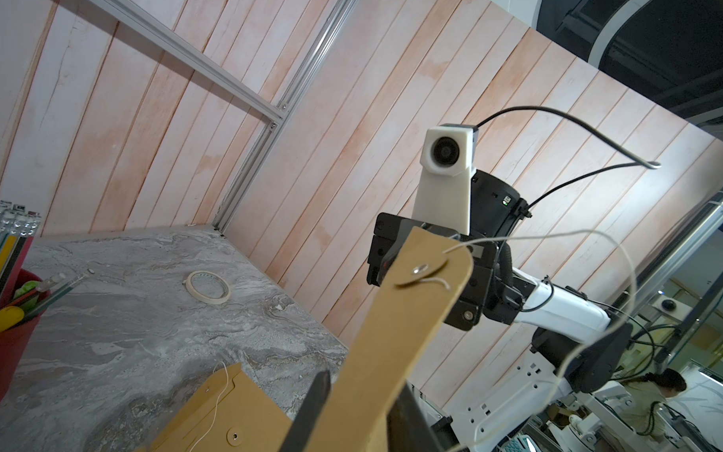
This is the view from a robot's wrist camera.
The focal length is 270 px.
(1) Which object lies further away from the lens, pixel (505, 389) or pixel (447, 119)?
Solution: I think pixel (447, 119).
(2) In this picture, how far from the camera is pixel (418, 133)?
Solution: Depth: 0.750 m.
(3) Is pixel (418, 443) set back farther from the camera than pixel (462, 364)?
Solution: No
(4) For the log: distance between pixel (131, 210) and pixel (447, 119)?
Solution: Best guess: 0.791 m.
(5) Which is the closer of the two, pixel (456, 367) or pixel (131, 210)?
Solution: Pixel (131, 210) is in front.
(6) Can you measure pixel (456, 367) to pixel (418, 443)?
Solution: approx 0.824 m
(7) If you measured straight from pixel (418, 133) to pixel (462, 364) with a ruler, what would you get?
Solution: I get 0.629 m.
